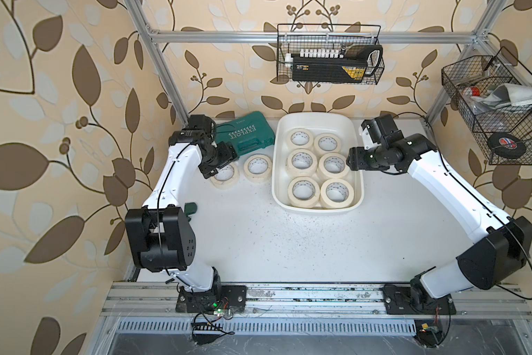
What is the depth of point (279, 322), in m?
0.721
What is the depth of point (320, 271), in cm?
81.0
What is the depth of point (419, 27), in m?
0.921
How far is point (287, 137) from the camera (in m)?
1.131
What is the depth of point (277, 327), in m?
0.713
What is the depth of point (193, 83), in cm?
111.7
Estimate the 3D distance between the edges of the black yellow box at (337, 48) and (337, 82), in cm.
11.7
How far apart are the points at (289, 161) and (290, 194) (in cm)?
14.2
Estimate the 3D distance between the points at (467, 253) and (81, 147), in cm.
90.8
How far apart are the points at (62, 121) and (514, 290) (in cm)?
134.3
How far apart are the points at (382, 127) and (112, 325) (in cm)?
90.9
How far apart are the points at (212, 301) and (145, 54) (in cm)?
87.1
